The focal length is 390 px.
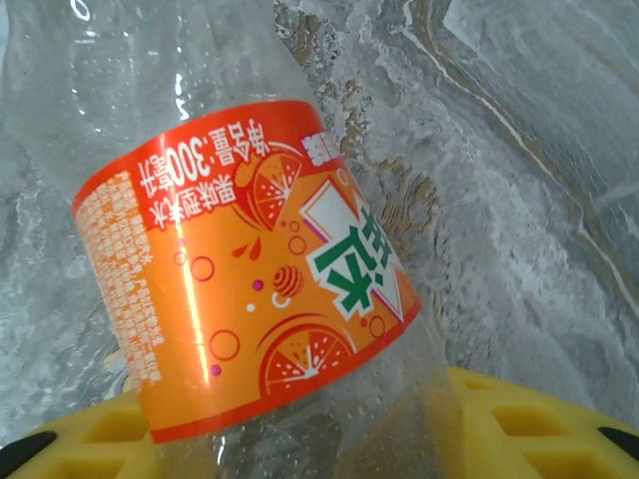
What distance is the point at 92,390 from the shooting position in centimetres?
10.4

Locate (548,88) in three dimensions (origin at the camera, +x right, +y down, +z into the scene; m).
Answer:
(0.076, -0.051, 0.129)

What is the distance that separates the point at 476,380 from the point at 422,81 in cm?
9.3

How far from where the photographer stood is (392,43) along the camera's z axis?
5.05 inches

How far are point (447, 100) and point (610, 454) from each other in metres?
0.104

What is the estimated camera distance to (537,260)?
0.117 metres

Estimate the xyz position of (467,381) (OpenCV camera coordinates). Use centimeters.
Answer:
(3.0, 2.9, 8.0)

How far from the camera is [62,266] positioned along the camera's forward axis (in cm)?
10.9

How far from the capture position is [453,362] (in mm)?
110

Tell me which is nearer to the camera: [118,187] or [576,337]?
[118,187]

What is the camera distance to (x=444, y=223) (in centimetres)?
11.8

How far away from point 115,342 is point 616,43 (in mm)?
187

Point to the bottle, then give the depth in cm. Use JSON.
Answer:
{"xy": [251, 280], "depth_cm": 5.7}

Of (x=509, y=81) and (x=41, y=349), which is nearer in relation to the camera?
(x=41, y=349)

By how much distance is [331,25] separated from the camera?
12.8cm

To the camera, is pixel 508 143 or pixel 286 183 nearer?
pixel 286 183

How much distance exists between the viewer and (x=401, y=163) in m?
0.121

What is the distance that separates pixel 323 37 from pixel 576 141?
0.089 meters
